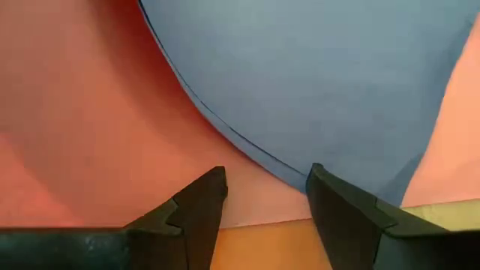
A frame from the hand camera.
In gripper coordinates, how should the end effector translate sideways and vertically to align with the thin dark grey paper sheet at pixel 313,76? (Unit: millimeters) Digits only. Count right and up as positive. [25, 43]
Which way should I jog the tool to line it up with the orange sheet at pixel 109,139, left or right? left
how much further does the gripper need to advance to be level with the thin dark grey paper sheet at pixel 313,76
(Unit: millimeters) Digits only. 25
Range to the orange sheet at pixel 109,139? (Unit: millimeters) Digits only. 115
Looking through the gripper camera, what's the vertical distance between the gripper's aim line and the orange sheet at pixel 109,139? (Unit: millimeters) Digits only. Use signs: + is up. 15
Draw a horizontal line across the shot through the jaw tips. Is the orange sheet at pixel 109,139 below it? no
